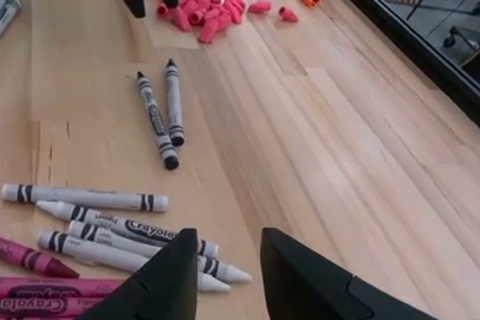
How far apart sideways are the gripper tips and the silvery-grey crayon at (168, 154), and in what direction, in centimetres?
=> I'd say 2.7 cm to the left.
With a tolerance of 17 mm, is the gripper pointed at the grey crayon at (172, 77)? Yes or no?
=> No.
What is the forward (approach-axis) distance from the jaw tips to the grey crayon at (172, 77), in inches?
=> The grey crayon at (172, 77) is 7.6 in ahead.
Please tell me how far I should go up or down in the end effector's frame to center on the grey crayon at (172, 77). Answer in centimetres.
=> The gripper should go 2.2 cm up.
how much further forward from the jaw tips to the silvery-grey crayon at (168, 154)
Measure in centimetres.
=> Approx. 12.2 cm.
